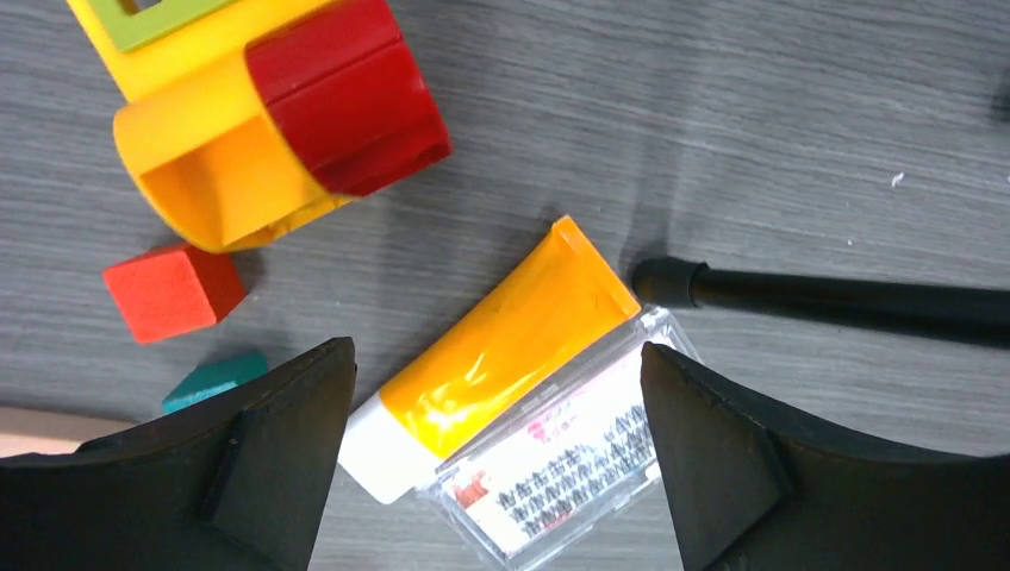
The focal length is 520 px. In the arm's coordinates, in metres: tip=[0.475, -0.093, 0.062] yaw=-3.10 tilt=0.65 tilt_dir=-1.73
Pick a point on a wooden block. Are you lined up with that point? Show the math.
Wooden block: at (176, 290)
Going straight down, the gripper lands at: (486, 324)
Error right in the image ~ -0.091 m
Error up in the image ~ 0.018 m
Image right, in the arm's axes = (cos(yaw), sin(yaw)) = (cos(-3.10), sin(-3.10)) = (-0.999, -0.042)
Image up, in the arm's axes = (-sin(yaw), cos(yaw)) = (0.042, -0.999)
Move = error right * image right + error up * image up = -0.091 * (-0.999, -0.042) + 0.018 * (0.042, -0.999) = (0.092, -0.014) m
Goal = tip + move = (0.475, -0.093) + (0.092, -0.014) = (0.567, -0.107) m
Distance to move = sqrt(0.092**2 + (-0.014)**2) = 0.093 m
Lined up (within 0.02 m)? 0.093 >= 0.02, so no
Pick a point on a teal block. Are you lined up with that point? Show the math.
Teal block: at (216, 377)
Going straight down, the gripper lands at: (486, 324)
Error right in the image ~ -0.089 m
Error up in the image ~ -0.014 m
Image right, in the arm's axes = (cos(yaw), sin(yaw)) = (cos(-3.10), sin(-3.10)) = (-0.999, -0.042)
Image up, in the arm's axes = (-sin(yaw), cos(yaw)) = (0.042, -0.999)
Move = error right * image right + error up * image up = -0.089 * (-0.999, -0.042) + (-0.014) * (0.042, -0.999) = (0.088, 0.018) m
Goal = tip + move = (0.475, -0.093) + (0.088, 0.018) = (0.563, -0.075) m
Distance to move = sqrt(0.088**2 + 0.018**2) = 0.090 m
Lined up (within 0.02 m)? 0.090 >= 0.02, so no
